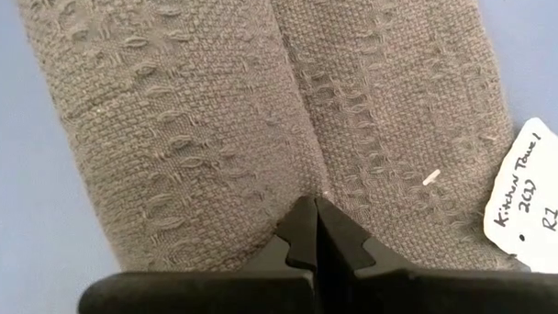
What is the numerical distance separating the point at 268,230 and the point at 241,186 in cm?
1.7

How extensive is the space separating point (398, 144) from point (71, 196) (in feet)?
0.431

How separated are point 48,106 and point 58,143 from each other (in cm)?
1.6

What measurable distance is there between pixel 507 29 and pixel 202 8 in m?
0.121

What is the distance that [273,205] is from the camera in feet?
0.319

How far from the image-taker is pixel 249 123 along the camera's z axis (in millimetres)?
95

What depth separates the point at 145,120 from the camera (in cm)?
8.4

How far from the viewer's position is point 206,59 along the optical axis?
0.090m

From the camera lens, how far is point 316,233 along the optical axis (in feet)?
0.263

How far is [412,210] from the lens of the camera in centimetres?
11.7

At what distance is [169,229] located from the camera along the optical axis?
8.7 cm

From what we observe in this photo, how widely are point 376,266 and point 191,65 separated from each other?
73mm

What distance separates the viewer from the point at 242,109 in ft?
0.309

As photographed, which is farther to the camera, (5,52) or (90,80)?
(5,52)

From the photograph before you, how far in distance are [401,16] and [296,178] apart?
76 mm

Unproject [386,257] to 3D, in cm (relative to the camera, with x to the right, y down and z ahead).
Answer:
(2.3, 2.1, 6.3)

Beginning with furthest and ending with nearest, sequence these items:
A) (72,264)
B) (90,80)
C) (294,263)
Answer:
(72,264)
(90,80)
(294,263)

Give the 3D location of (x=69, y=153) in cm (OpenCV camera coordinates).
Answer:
(-8.4, -0.1, 11.8)

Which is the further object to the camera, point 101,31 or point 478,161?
point 478,161

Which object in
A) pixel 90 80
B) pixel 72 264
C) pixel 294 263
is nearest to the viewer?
pixel 294 263

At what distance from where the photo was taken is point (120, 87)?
0.083 meters

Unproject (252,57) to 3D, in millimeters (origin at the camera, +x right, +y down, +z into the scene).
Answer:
(-8, -32, 97)

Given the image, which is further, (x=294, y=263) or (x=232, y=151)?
(x=232, y=151)
